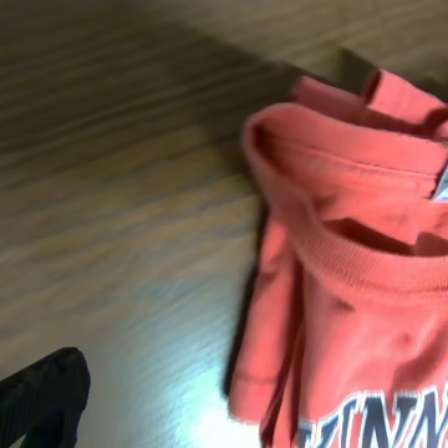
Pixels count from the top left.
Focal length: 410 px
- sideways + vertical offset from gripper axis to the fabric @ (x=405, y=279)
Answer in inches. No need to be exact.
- Go 2 inches right and 1 inch down.
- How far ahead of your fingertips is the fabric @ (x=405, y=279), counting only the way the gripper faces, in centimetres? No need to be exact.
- 8 centimetres ahead.
